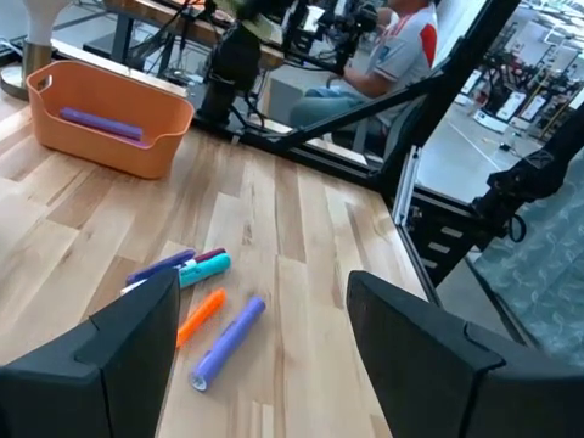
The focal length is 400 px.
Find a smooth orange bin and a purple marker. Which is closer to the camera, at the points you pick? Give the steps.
Smooth orange bin: pixel (88, 89), depth ≈ 59.2 cm
Purple marker: pixel (228, 342), depth ≈ 35.1 cm
Comparison: 35.1 < 59.2
Closer: purple marker
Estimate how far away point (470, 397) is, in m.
0.061
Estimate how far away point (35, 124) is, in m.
0.502
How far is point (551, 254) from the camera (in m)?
2.253
